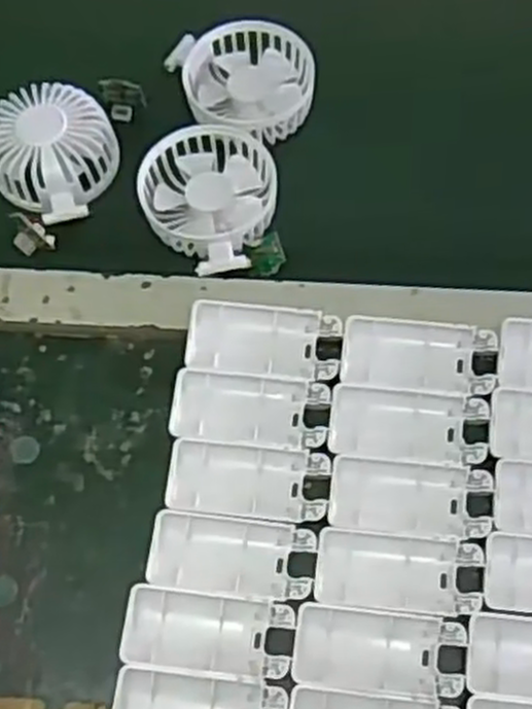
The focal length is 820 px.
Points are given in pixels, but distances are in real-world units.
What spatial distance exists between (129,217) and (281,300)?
0.401 feet

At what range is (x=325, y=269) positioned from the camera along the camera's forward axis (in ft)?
3.100

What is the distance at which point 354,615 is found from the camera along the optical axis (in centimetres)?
45.4

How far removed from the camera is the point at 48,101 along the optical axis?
597 millimetres

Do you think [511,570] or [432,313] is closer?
[511,570]

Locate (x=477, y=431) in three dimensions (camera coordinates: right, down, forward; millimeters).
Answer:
(128, 48, 490)

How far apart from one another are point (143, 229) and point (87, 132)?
0.081 m

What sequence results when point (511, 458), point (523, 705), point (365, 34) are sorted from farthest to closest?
point (365, 34) → point (511, 458) → point (523, 705)

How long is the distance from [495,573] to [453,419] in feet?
0.321

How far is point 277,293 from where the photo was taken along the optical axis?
1.771 feet

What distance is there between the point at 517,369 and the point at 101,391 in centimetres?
25.9

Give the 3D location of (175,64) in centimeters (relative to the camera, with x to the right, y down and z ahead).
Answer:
(-6.1, -19.6, 61.5)

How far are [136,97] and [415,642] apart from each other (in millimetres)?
424

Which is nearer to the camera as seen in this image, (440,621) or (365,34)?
(440,621)

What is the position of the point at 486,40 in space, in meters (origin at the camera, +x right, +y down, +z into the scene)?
(0.206, -0.284, 0.810)

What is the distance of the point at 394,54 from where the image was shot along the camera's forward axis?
32.85 inches

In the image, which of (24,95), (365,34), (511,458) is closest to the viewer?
(511,458)

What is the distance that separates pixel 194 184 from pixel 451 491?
0.263 meters

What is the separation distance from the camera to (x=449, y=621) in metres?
0.438

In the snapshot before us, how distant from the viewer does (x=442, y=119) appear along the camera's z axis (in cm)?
86.1

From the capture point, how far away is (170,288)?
0.551 metres

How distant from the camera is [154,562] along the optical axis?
18.29 inches

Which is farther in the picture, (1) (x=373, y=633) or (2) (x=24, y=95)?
(2) (x=24, y=95)
